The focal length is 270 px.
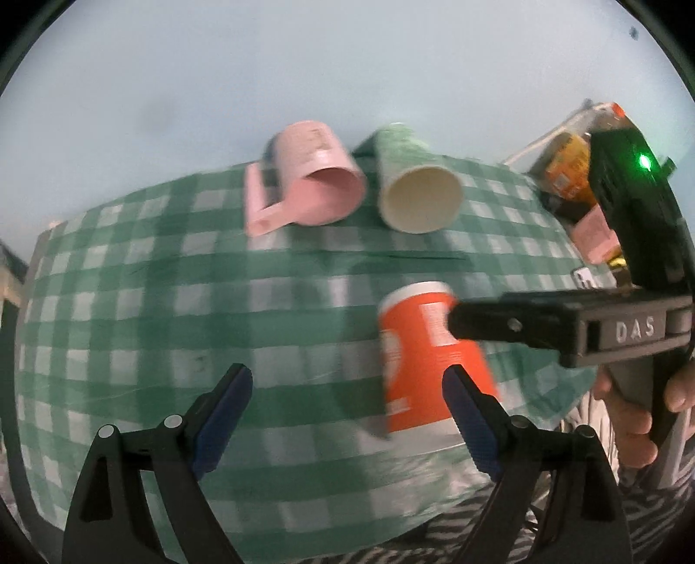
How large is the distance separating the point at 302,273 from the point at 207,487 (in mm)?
196

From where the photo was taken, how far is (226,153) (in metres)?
0.255

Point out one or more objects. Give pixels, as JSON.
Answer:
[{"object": "pink box", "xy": [595, 236]}]

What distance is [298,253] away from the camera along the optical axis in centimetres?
23.7

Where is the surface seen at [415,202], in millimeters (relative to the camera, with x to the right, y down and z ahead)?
(78, -101, 282)

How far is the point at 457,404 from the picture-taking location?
9.0 centimetres

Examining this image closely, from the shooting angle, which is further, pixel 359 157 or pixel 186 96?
pixel 359 157

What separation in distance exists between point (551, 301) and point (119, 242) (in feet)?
1.145

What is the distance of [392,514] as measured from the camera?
153 millimetres

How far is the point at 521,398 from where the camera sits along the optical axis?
0.212 metres

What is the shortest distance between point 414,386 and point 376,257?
0.449 feet

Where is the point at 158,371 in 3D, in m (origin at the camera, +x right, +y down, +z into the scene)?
(-0.149, 0.063, 0.168)

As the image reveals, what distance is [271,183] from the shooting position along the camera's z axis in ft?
0.876

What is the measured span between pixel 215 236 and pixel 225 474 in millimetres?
207

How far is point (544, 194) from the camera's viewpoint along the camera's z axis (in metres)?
0.355

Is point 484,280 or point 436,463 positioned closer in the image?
point 436,463

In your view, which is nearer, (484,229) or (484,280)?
(484,280)

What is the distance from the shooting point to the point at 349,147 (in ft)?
0.995
